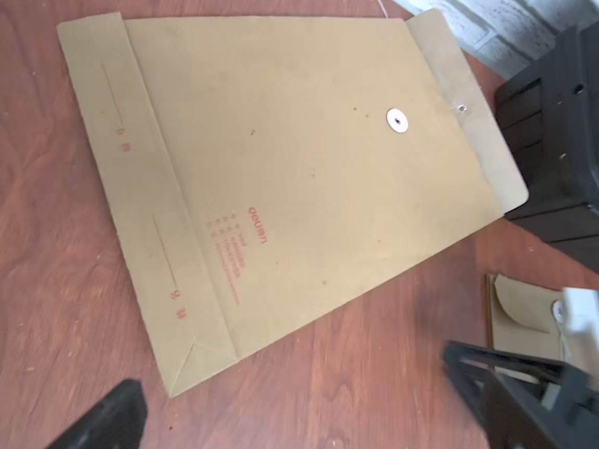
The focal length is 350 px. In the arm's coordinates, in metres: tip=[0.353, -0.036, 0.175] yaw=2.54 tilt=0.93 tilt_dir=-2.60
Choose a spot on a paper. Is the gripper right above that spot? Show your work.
Paper: at (275, 201)
Spot straight below the gripper: (201, 354)
Offset right in the picture ≈ 0.045 m
Offset up in the picture ≈ 0.102 m
Picture right, in the arm's axes = (cos(yaw), sin(yaw)) = (cos(2.54), sin(2.54)) = (-0.824, 0.566)
Picture up, in the arm's axes = (-sin(yaw), cos(yaw)) = (-0.566, -0.824)
Move = offset right * picture right + offset up * picture up = 0.045 * (-0.824, 0.566) + 0.102 * (-0.566, -0.824) = (-0.095, -0.059) m
Goal = tip + move = (0.353, -0.036) + (-0.095, -0.059) = (0.258, -0.095) m
Length of the move = sqrt((-0.095)^2 + (-0.059)^2) = 0.112 m
Lined up (within 0.02 m)? 0.112 >= 0.02, so no
